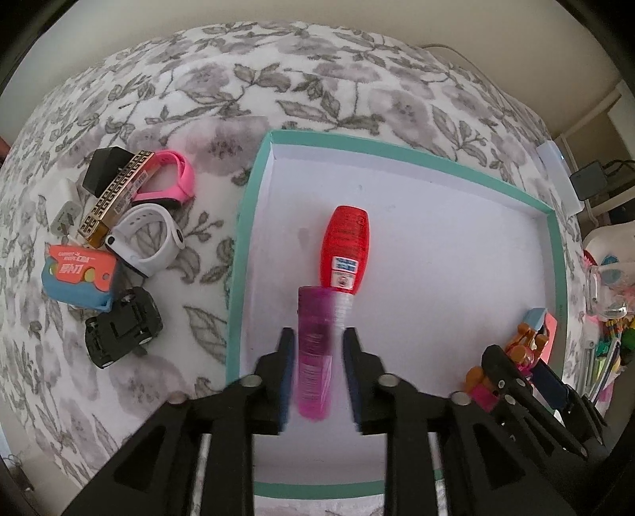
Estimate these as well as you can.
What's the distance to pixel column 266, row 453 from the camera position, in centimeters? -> 12.9 cm.
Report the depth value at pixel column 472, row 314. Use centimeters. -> 15.7 cm.
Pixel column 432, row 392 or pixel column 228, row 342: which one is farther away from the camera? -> Pixel column 432, row 392.
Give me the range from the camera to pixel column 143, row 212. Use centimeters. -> 13.8 cm.
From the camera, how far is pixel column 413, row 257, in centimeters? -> 15.9 cm.
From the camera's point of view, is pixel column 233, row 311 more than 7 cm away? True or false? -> True.
